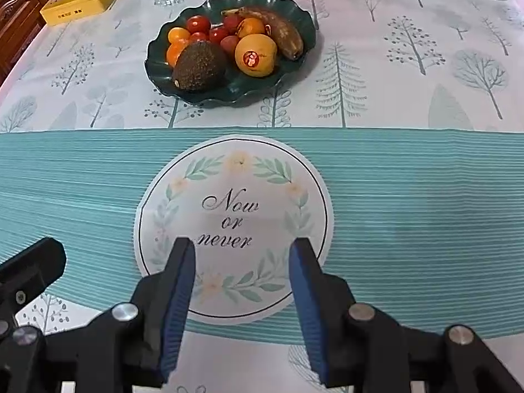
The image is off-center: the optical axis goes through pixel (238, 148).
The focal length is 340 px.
Q: Using the camera axes x right, y down, z forward, what are the x, y, z coordinates of the dark avocado in cm?
A: (-4.7, -11.0, 39.2)
